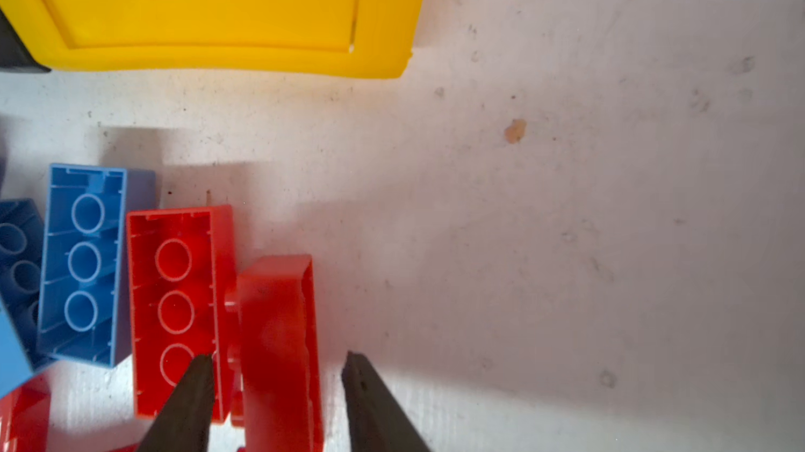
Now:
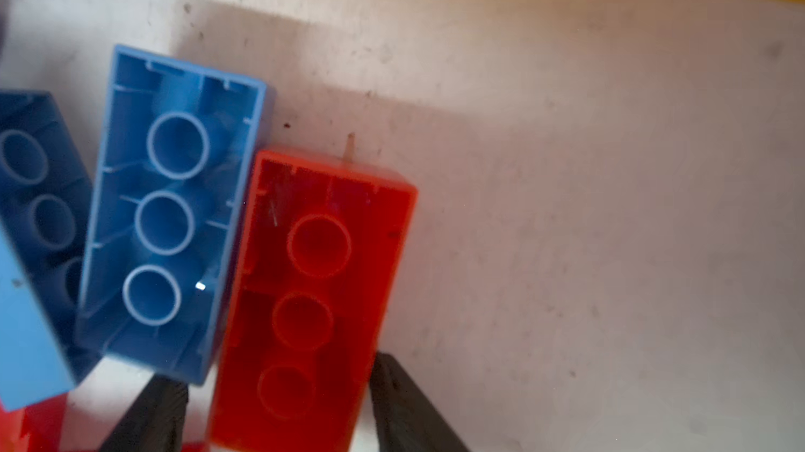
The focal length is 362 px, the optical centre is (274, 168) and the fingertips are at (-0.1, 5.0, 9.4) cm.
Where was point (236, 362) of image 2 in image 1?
[142, 351]
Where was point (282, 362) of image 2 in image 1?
[171, 344]
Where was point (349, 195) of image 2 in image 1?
[184, 224]
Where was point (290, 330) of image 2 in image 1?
[170, 320]
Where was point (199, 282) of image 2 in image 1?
[106, 297]
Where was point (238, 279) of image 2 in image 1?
[132, 292]
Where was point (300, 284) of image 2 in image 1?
[170, 287]
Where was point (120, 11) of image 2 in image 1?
[69, 142]
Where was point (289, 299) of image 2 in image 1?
[166, 298]
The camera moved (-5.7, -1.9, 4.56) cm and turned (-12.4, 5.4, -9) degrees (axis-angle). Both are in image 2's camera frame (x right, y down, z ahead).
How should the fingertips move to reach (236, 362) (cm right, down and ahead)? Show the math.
Match in image 1: (142, 351)
Lens distortion: small
Corrected for the turn = (142, 351) rotated by (12.4, -5.4, 9) degrees = (93, 243)
Shift in x = 93 - 236 = -143 px
Pixels from centre = 93 - 274 = -181 px
Depth = (focal length * move right - pixels from centre * move ahead) / shift = (362 * (-5.7) - (-181) * 4.56) / (-143) = (-2063.4 - (-825.36)) / (-143) = -1238.04 / (-143) = 8.7 cm
Right of the camera ~ -0.9 cm
Down from the camera ~ 4.3 cm
Offset = (right, down, depth) - fingertips = (-0.9, 4.3, 8.7) - (-0.1, 5.0, 9.4) = (-0.8, -0.7, -0.7) cm
Would closing now pinch that exact spot? yes
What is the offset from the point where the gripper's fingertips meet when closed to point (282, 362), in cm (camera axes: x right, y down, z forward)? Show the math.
Match in image 1: (171, 344)
Lens distortion: small
Corrected for the turn = (171, 344) rotated by (12.4, -5.4, 9) degrees = (122, 240)
Shift in x = 122 - 282 = -160 px
Pixels from centre = 122 - 274 = -152 px
Depth = (focal length * move right - pixels from centre * move ahead) / shift = (362 * (-5.7) - (-152) * 4.56) / (-160) = (-2063.4 - (-693.12)) / (-160) = -1370.28 / (-160) = 8.6 cm
Right of the camera ~ 0.2 cm
Down from the camera ~ 4.3 cm
Offset = (right, down, depth) - fingertips = (0.2, 4.3, 8.6) - (-0.1, 5.0, 9.4) = (0.3, -0.7, -0.8) cm
Would closing now pinch that exact spot? maybe
